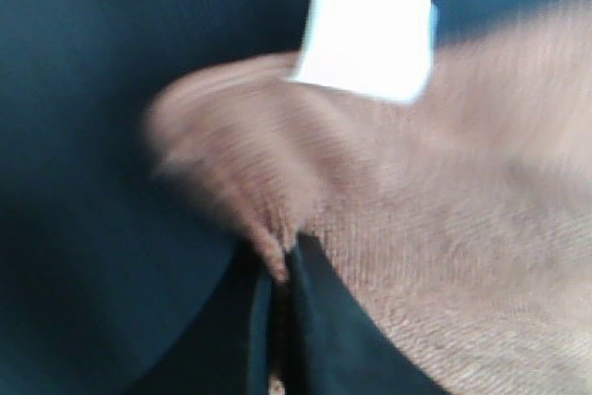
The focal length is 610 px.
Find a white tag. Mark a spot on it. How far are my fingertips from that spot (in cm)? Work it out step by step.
Where the fingertips would meet: at (275, 280), depth ~ 12.1 cm
White tag: at (371, 21), depth ~ 14.5 cm
Ahead = object depth - fingertip depth = 14.5 - 12.1 = 2.4 cm
Right of the fingertips ~ 2.3 cm
Down from the fingertips ~ -5.5 cm
Total distance = sqrt(ahead**2 + right**2 + down**2) = sqrt(2.4**2 + 2.3**2 + (-5.5)**2) = 6.4 cm
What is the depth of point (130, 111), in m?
0.141
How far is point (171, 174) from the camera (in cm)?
14.2
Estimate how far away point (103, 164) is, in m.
0.141
